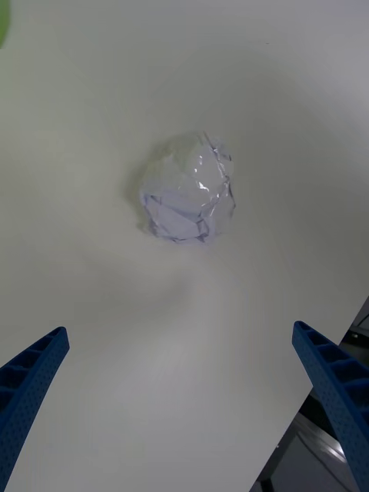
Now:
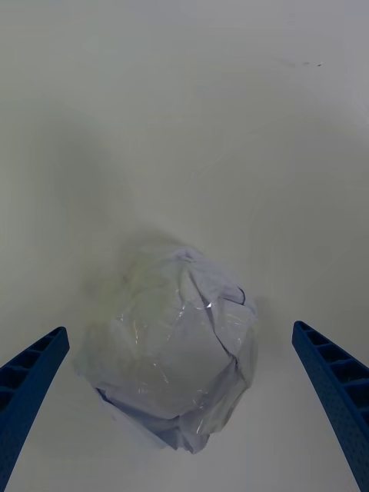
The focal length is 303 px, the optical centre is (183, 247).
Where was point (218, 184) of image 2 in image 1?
[208, 114]
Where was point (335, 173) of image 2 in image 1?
[280, 111]
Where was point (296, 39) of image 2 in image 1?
[253, 26]
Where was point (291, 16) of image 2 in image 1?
[250, 11]
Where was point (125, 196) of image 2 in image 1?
[150, 119]
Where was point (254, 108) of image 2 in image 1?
[229, 68]
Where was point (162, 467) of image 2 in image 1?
[181, 288]
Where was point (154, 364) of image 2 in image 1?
[190, 176]
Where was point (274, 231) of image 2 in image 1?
[244, 145]
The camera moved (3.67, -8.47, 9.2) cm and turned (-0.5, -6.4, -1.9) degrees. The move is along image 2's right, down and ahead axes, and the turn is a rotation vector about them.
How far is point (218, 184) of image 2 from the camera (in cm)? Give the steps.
Same point in image 1: (208, 114)
Lens distortion: small
Corrected for the turn = (208, 114) rotated by (0.5, 6.4, 1.9) degrees = (247, 110)
Parallax in y = 110 - 184 = -74 px
Pixels from centre = 110 - 247 = -137 px
Depth = (focal length · move down - pixels from centre · move ahead) / parallax = (303 · (-8.47) - (-137) · 9.2) / (-74) = (-2566.41 - (-1260.4)) / (-74) = -1306.01 / (-74) = 17.6 cm
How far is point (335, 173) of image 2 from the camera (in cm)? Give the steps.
Same point in image 1: (280, 111)
Lens distortion: small
Corrected for the turn = (280, 111) rotated by (0.5, 6.4, 1.9) degrees = (324, 106)
Parallax in y = 106 - 173 = -67 px
Pixels from centre = 106 - 247 = -141 px
Depth = (focal length · move down - pixels from centre · move ahead) / parallax = (303 · (-8.47) - (-141) · 9.2) / (-67) = (-2566.41 - (-1297.2)) / (-67) = -1269.21 / (-67) = 18.9 cm
